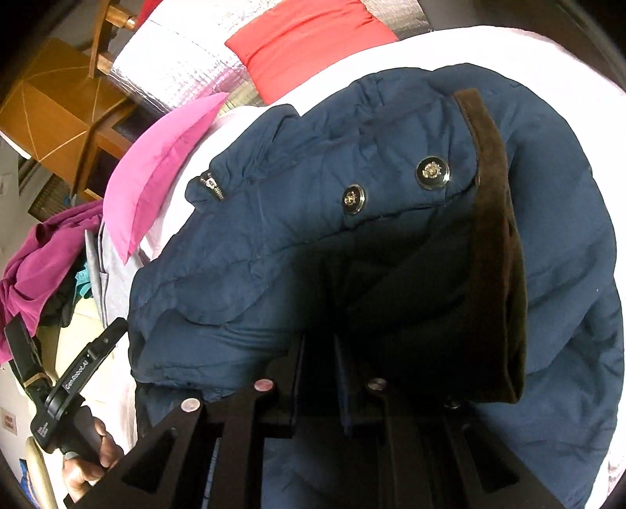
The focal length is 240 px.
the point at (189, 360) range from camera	14.3 centimetres
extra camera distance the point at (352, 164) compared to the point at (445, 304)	3.4 centimetres
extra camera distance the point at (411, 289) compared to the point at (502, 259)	2.6 centimetres
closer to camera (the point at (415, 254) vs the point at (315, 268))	the point at (415, 254)
